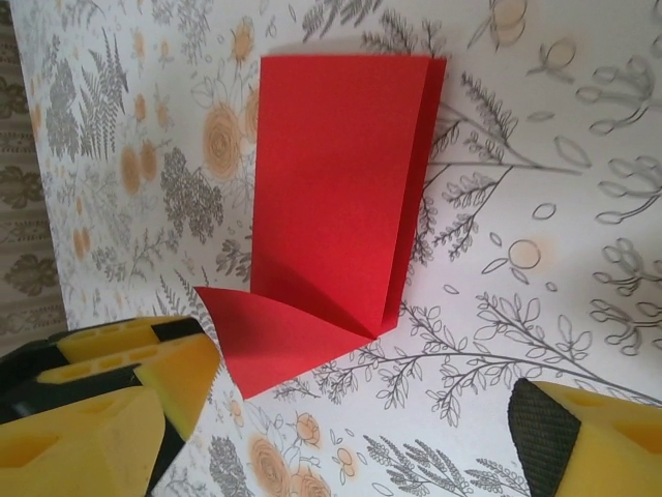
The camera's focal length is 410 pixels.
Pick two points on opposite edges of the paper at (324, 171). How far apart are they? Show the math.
Actual size ≈ 14.4 cm
Edge pixels: (283, 380), (347, 56)
Apparent size = √((347 − 283)² + (380 − 56)²) = 330 px
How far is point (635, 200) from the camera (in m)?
0.099
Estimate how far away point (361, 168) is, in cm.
14.5
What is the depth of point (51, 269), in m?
0.662
